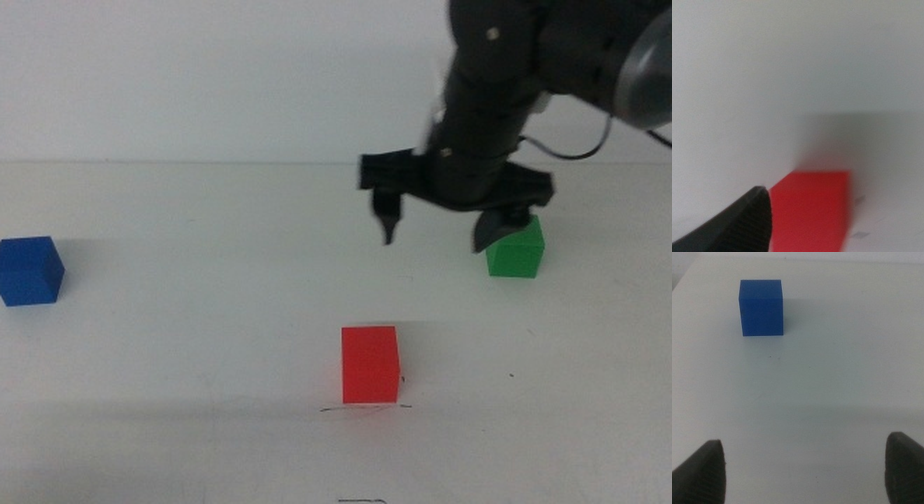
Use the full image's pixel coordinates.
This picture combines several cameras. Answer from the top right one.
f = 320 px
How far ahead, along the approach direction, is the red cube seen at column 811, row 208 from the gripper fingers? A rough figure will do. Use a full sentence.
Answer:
Ignoring sideways offset, the red cube seen at column 811, row 208 is ahead of the fingertips along the tool axis by 0.06 m.
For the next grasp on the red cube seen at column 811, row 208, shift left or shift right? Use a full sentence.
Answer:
The red cube seen at column 811, row 208 lies to the gripper's left.
